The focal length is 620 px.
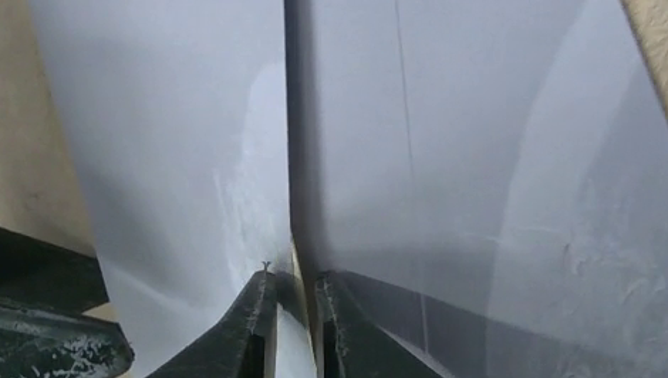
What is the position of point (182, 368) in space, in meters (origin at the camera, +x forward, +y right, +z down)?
(0.093, -0.023, 0.028)

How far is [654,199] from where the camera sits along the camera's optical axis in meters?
0.107

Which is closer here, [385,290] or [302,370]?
[385,290]

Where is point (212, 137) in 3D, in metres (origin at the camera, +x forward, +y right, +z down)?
(0.156, -0.031, -0.013)

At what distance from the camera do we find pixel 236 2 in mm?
140

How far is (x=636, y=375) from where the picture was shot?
119 millimetres

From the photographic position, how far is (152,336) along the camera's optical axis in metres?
0.194

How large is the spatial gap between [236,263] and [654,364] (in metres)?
0.100

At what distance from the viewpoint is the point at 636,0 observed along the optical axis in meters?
0.100

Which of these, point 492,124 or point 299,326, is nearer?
point 492,124

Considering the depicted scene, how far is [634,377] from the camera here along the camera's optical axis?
0.119 m

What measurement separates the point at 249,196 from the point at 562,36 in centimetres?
8.2

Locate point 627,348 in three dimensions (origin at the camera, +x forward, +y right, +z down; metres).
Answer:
(0.118, 0.055, 0.030)

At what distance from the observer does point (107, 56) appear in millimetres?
167

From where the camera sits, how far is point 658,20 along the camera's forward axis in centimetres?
9.9

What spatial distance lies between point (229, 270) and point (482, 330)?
70 millimetres

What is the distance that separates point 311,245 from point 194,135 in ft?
0.139

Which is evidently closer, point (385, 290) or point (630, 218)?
point (630, 218)

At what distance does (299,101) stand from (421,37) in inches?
1.29

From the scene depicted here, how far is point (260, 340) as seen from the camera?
0.111 metres

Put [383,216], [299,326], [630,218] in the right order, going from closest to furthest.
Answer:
[630,218]
[383,216]
[299,326]

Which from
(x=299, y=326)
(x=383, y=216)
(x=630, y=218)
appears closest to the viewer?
(x=630, y=218)

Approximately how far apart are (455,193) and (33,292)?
0.452ft
